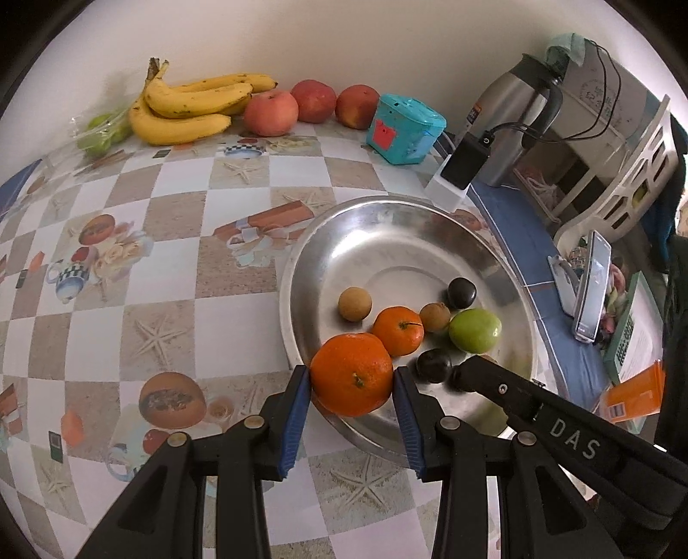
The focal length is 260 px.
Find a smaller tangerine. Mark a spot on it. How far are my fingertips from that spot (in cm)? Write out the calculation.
Where the fingertips would meet: at (347, 371), depth ≈ 13.1 cm
Smaller tangerine: at (397, 330), depth ≈ 18.0 cm
Forward = object depth − fingertip depth = 18.0 − 13.1 = 4.9 cm
Right of the fingertips ≈ 3.4 cm
Down from the fingertips ≈ -1.5 cm
Distance = √(forward² + right² + down²) = √(4.9² + 3.4² + (-1.5)²) = 6.1 cm
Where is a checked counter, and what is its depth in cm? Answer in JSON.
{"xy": [172, 266], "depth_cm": 18.4}
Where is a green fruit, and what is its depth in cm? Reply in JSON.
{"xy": [475, 330], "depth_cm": 19.5}
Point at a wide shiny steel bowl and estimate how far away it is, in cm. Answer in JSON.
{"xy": [301, 258], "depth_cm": 18.4}
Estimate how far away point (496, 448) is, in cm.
6.7
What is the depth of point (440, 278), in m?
0.252
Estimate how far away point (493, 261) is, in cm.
24.8
